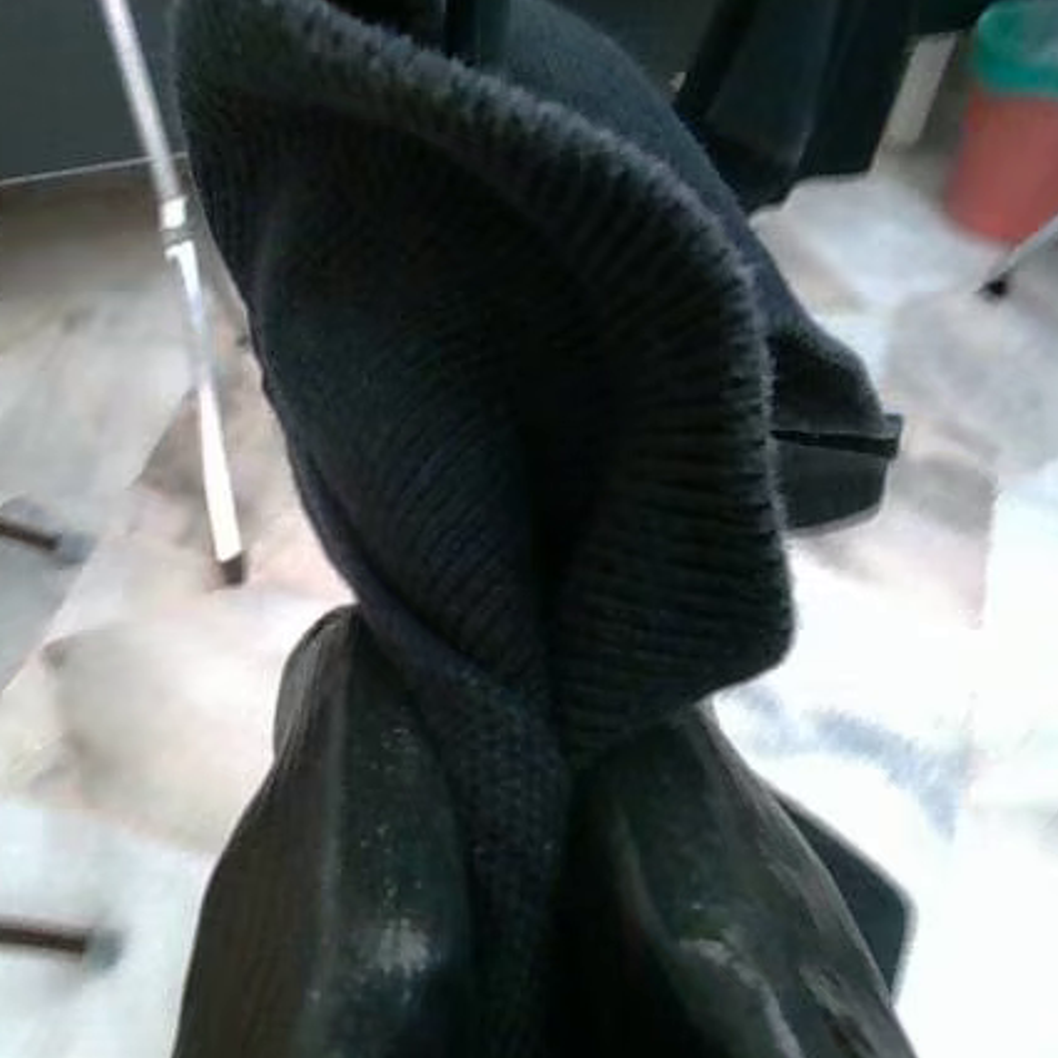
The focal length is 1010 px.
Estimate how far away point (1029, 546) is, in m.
1.05
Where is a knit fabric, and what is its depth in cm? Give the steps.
Position in the image: (509, 322)
Opposite edges: (345, 574), (771, 452)
Size in the image = sqrt((771 - 345)^2 + (574 - 452)^2) = 443 px
Actual size: about 2.9 cm
Distance from the camera = focal length * actual size / size in the image = 1010 * 2.9 / 443 = 6.6 cm
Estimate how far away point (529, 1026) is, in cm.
6.0
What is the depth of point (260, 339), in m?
0.07
